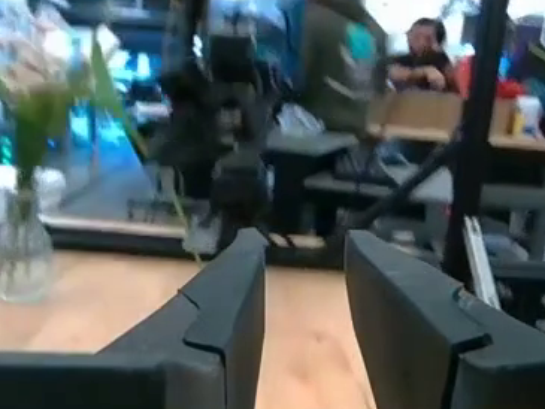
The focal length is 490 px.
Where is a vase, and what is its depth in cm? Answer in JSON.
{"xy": [23, 251], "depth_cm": 56.4}
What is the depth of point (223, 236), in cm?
78.0
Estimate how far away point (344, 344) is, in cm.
54.9
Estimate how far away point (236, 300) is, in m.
0.071
